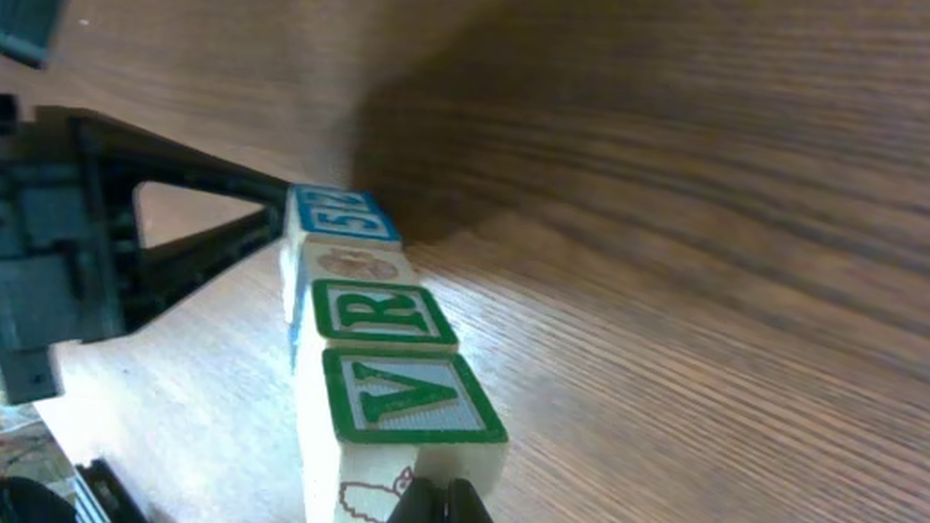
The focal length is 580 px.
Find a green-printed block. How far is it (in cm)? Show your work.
Pixel: (407, 395)
Edge pixels: (329, 394), (486, 399)
Size in pixels = √((486 − 329)² + (399 − 394)²) = 157 px
Real size ≈ 2.8 cm
Depth = focal length × real size / size in pixels = 580 × 2.8 / 157 = 10.3 cm
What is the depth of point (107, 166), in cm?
16.5
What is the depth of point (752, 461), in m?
0.140
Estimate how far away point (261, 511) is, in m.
0.317
